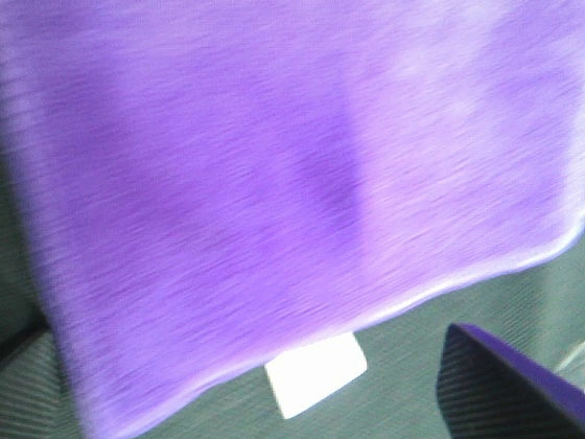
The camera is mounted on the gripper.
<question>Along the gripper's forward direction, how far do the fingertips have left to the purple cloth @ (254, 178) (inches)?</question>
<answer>0.9 inches or so.</answer>
